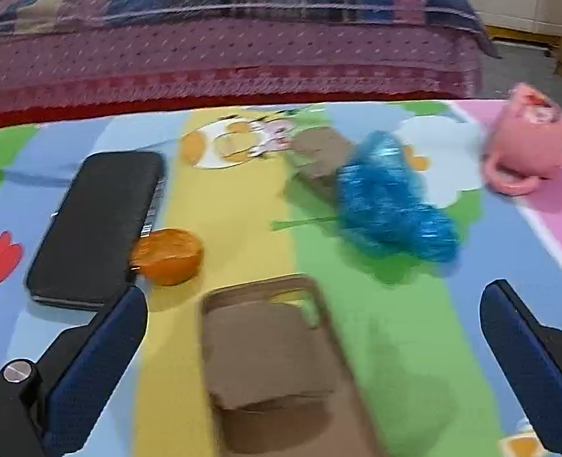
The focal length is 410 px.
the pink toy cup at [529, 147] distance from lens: 29cm
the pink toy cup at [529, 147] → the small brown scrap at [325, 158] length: 18cm
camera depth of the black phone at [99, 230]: 27cm
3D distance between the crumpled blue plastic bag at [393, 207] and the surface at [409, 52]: 86cm
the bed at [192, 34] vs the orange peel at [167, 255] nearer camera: The orange peel
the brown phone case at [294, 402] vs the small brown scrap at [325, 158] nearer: The brown phone case
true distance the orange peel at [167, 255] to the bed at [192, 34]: 86cm
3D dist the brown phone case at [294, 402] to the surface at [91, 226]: 19cm
